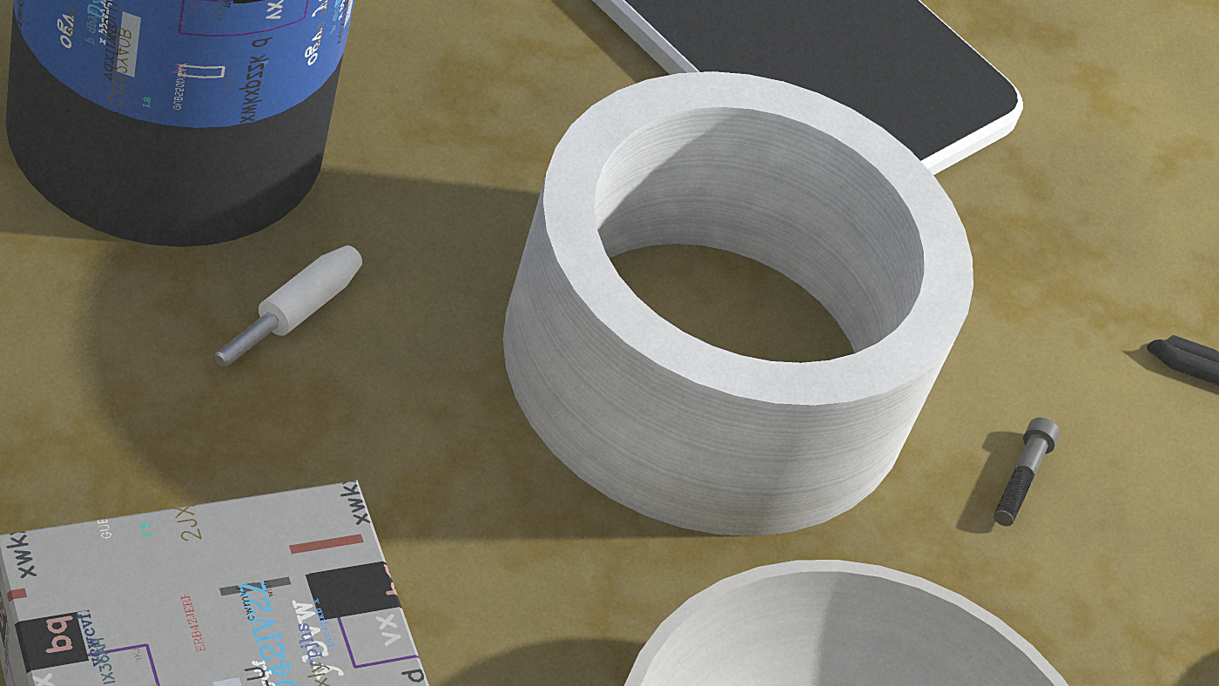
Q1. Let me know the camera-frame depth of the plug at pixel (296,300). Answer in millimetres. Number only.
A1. 600

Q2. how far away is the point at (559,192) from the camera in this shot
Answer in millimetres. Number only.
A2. 584

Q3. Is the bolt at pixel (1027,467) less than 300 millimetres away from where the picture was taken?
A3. no

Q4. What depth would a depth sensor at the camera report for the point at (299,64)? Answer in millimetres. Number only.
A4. 585

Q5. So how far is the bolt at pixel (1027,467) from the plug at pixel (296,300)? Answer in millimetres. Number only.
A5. 174

